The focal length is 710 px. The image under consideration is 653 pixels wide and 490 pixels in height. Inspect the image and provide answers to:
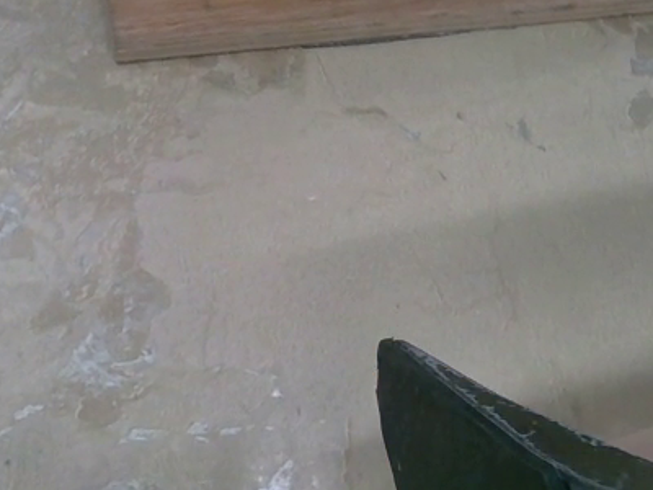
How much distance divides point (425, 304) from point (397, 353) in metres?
0.137

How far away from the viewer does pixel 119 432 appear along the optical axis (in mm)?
226

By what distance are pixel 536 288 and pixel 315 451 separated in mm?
110

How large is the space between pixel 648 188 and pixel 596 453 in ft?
0.837

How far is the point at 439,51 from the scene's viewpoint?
1.056 feet

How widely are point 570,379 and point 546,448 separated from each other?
0.198 meters

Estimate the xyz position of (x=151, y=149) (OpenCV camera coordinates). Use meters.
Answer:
(-0.068, -0.037, 0.266)

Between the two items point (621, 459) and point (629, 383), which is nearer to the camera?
point (621, 459)

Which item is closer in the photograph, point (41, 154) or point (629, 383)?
point (41, 154)

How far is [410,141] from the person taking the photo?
0.985 ft

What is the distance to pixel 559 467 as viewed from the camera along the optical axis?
0.087 m

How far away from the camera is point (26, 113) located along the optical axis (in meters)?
0.257

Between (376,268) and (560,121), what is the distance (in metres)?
0.114

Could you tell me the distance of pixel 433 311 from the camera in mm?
275

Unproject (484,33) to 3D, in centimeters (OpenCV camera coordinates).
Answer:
(6.9, -9.5, 33.2)

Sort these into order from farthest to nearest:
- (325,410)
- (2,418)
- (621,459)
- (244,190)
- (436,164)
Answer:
(436,164)
(244,190)
(325,410)
(2,418)
(621,459)

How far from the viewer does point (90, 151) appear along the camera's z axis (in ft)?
0.848

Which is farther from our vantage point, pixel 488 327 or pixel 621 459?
pixel 488 327

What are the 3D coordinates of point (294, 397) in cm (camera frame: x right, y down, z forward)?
(-1.2, 5.3, 24.7)

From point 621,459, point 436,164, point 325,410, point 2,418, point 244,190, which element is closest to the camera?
point 621,459

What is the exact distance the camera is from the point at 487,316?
28.1cm

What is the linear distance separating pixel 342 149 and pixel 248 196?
0.045 metres

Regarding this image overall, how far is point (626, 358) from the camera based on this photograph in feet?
0.952
